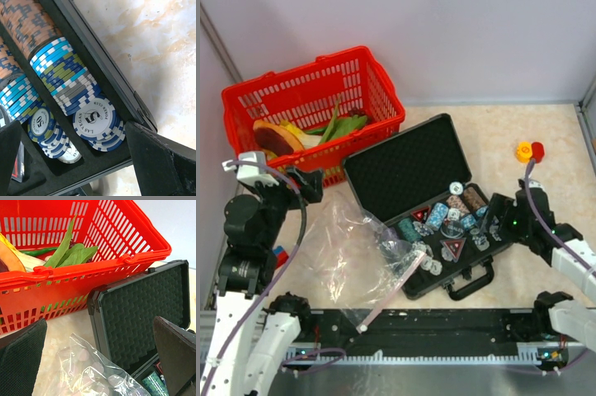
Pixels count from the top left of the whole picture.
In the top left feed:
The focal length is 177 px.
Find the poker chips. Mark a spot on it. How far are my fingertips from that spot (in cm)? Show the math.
Where the fingertips would meet: at (74, 123), depth: about 14.9 cm
Poker chips: at (73, 155), depth: about 17.7 cm
Forward = object depth - fingertip depth = 17.7 - 14.9 = 2.8 cm
Right of the fingertips: about -0.2 cm
Down from the fingertips: about 3.6 cm
Distance = sqrt(forward^2 + right^2 + down^2) = sqrt(2.8^2 + (-0.2)^2 + 3.6^2) = 4.6 cm
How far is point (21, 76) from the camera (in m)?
0.17
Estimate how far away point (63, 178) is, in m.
0.18
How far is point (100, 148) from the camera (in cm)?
15.2
